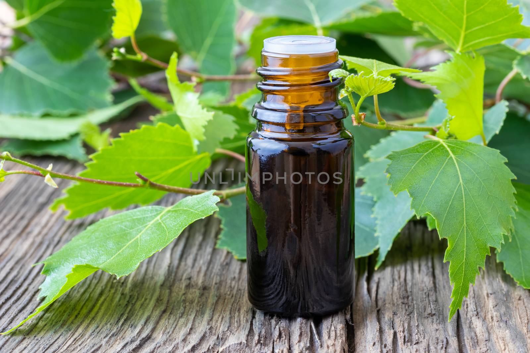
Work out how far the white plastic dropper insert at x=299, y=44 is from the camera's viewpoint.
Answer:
0.161 metres.
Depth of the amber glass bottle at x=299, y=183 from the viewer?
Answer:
0.167 metres.
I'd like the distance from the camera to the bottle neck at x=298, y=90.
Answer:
0.164 metres.
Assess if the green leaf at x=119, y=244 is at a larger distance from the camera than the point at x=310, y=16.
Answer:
No.
